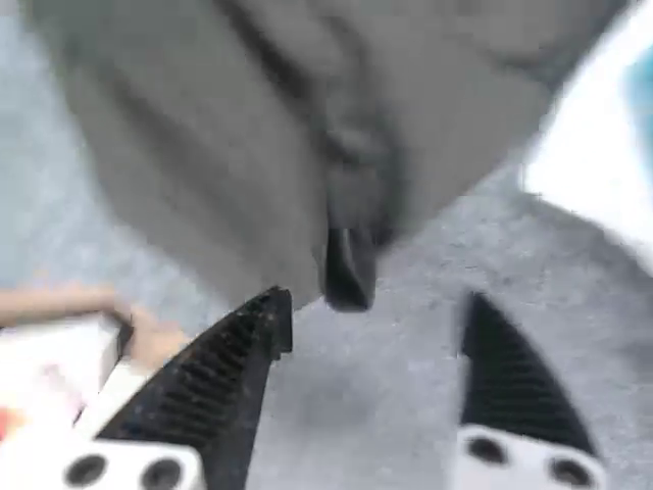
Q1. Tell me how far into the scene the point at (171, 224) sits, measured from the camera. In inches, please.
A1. The camera is 6.3 inches from the point at (171, 224).

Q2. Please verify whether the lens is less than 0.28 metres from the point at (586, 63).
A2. yes

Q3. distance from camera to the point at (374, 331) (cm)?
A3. 17.6 centimetres.

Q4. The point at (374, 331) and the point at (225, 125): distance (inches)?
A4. My estimate is 3.6 inches.

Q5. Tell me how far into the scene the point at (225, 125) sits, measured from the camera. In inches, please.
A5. Approximately 5.6 inches.

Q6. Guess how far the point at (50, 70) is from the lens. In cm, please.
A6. That's 13.8 centimetres.

